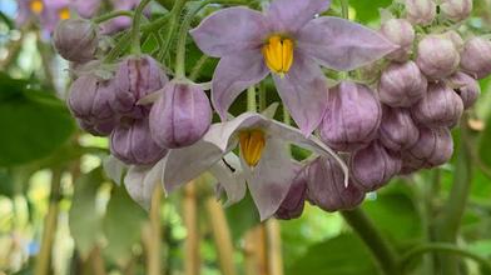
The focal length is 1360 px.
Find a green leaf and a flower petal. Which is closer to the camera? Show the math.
Green leaf: pixel (336, 270), depth ≈ 73.6 cm
Flower petal: pixel (342, 43), depth ≈ 41.1 cm
Depths: 41.1 < 73.6
Answer: flower petal
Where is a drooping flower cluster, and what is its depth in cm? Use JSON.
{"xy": [315, 105], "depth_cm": 41.8}
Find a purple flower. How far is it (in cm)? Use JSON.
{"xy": [286, 49], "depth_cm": 41.9}
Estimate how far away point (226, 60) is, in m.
0.415
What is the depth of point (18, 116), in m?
0.632
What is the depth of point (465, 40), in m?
0.431
